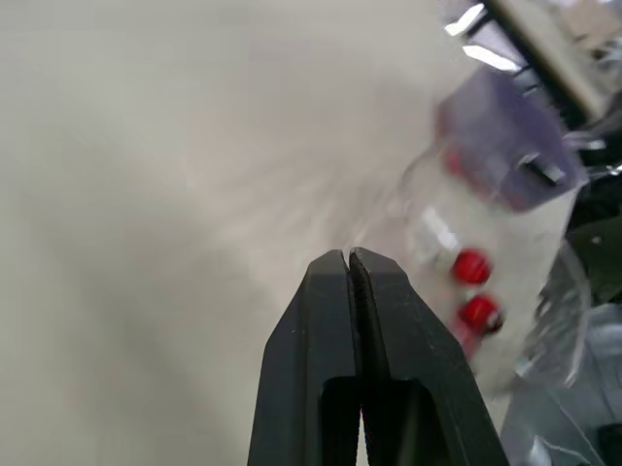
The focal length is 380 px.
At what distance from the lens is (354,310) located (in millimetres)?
73

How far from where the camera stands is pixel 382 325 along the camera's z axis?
0.212 feet

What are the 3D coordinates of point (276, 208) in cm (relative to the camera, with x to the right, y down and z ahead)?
(-2.5, -1.6, 25.7)

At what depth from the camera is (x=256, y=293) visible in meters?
0.217

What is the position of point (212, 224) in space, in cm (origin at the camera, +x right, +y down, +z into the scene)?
(-5.9, -0.5, 22.3)

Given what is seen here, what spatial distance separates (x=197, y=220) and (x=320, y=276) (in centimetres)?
15.7

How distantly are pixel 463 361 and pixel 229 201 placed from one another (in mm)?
197

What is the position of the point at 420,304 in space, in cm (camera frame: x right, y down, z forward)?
(2.0, 1.3, 7.1)

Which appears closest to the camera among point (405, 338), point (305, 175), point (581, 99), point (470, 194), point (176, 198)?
point (405, 338)

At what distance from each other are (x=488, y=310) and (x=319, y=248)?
0.466ft

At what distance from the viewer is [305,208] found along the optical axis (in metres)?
0.270

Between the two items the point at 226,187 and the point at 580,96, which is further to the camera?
the point at 580,96

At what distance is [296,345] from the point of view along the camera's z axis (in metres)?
0.065

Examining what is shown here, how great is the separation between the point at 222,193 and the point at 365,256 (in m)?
0.170

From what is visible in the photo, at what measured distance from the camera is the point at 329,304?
70 millimetres

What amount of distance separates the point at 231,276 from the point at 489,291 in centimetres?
24.9

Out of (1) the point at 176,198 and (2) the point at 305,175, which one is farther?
(2) the point at 305,175

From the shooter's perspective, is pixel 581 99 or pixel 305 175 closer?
pixel 305 175

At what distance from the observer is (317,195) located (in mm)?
282

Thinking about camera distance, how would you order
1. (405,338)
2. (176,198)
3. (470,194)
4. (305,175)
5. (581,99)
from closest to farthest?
(405,338) < (176,198) < (305,175) < (470,194) < (581,99)

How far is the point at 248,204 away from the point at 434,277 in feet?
0.549

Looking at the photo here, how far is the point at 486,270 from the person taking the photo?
310 mm

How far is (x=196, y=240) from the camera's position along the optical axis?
212 mm
